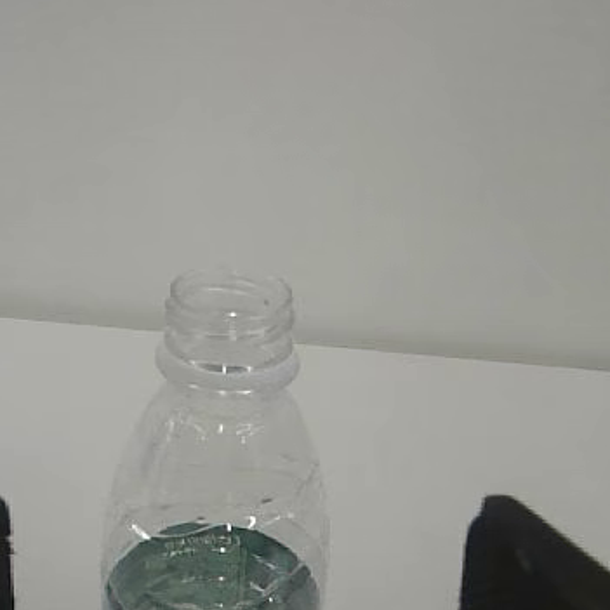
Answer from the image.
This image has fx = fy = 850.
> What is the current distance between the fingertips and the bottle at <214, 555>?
8.8 cm
